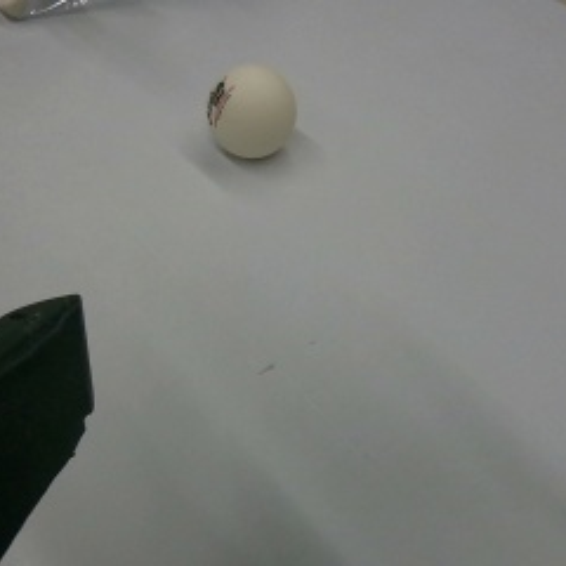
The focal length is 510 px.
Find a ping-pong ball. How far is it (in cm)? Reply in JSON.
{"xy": [251, 100], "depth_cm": 21.0}
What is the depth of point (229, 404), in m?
0.161
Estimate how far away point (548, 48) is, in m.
0.337
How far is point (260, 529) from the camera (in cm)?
14.0
